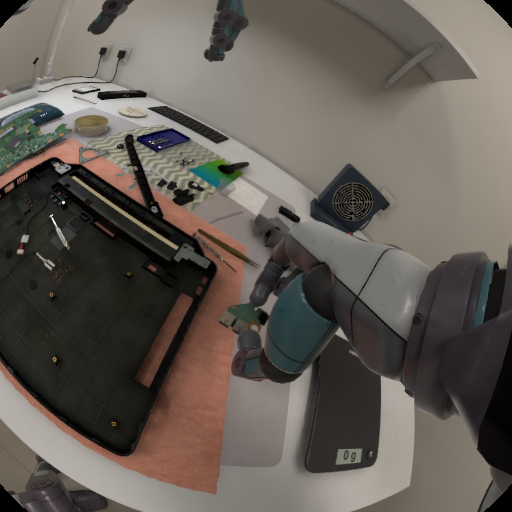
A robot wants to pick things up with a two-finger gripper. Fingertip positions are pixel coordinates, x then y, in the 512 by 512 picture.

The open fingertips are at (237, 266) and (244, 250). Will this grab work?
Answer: Yes

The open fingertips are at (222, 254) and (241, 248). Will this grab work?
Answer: No

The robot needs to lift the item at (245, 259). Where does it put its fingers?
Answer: [[230, 261], [234, 242]]

